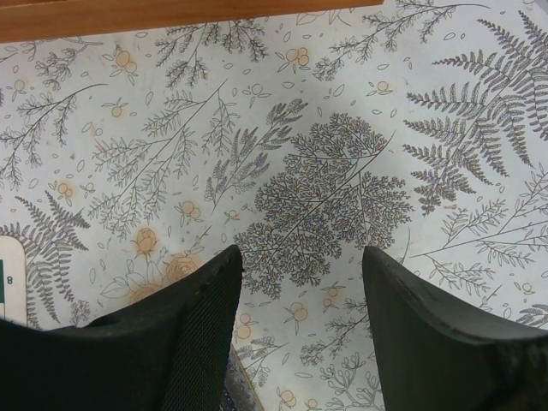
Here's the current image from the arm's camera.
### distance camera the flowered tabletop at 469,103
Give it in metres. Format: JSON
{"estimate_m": 0.257}

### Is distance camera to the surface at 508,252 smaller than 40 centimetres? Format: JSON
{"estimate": true}

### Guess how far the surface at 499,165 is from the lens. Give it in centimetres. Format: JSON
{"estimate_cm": 25.4}

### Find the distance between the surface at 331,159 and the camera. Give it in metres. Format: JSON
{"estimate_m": 0.277}

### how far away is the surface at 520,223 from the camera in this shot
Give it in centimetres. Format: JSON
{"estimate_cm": 25.1}

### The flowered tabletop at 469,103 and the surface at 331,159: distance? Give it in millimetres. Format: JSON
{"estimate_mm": 108}

